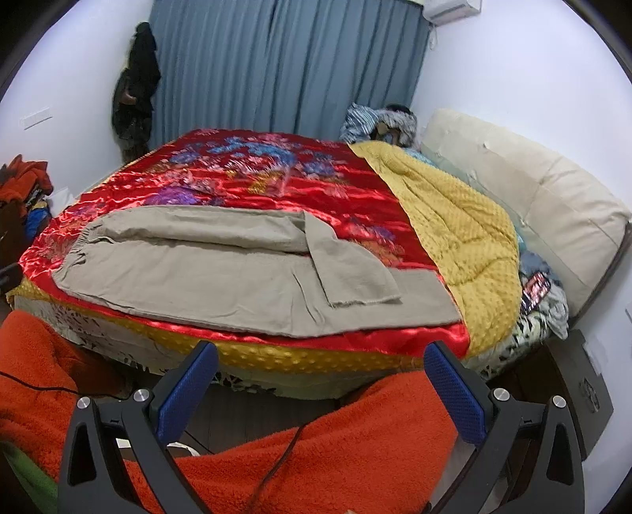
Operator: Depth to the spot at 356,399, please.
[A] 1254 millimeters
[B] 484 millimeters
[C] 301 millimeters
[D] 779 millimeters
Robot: B
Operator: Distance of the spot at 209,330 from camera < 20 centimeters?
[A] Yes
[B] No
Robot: B
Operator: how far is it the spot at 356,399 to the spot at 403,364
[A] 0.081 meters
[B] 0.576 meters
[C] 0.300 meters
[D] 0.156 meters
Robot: D
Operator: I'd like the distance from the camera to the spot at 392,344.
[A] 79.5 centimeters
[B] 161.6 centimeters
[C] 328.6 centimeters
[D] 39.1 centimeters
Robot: D
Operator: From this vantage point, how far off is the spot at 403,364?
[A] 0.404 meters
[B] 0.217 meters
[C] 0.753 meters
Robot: A
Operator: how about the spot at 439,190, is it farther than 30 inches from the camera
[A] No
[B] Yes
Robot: B
